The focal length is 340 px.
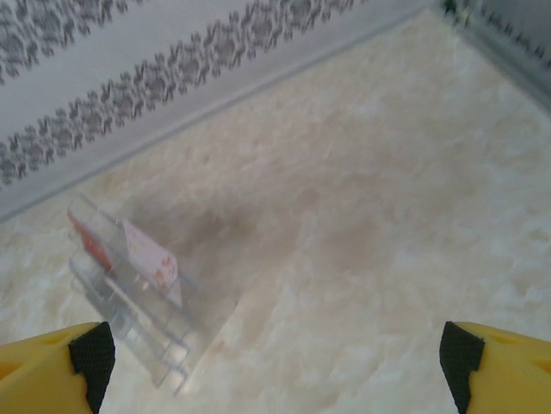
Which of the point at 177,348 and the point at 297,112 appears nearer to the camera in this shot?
the point at 177,348

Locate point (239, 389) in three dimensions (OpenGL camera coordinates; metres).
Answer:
(-0.033, -0.162, -0.306)

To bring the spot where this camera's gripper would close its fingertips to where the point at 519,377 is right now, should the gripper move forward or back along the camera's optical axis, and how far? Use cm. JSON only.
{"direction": "back", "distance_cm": 2.9}

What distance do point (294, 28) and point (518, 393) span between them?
515mm

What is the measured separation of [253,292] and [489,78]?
0.353 metres

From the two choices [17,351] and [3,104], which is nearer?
[17,351]

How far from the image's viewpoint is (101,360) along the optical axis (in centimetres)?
8.8

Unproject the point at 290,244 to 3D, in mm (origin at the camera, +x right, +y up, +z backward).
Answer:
(16, -36, -363)

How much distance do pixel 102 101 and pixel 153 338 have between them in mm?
360

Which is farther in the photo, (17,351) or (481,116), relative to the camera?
(481,116)

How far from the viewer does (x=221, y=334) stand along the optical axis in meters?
0.340

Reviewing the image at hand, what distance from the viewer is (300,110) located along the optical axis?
0.463m

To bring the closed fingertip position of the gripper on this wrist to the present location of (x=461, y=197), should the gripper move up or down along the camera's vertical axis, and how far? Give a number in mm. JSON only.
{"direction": "up", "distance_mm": 47}

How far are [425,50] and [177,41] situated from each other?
0.332m

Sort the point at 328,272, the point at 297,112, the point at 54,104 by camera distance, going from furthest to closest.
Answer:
the point at 54,104 > the point at 297,112 > the point at 328,272

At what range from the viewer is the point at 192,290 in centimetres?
38.0

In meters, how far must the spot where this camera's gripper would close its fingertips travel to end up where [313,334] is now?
0.229

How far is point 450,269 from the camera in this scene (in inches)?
11.47

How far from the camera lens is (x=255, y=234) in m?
0.387

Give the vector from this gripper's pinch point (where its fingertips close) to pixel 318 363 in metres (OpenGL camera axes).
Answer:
(0.036, -0.097, -0.199)

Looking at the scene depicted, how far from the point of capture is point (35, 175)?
23.04 inches

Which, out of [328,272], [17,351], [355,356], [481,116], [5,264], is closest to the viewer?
[17,351]

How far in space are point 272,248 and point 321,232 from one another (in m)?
0.056

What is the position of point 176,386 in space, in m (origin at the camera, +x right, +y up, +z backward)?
(-0.097, -0.172, -0.329)

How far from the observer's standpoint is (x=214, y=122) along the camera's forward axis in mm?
521

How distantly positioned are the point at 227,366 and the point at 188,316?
0.241 feet

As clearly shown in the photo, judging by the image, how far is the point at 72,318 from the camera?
1.393 feet
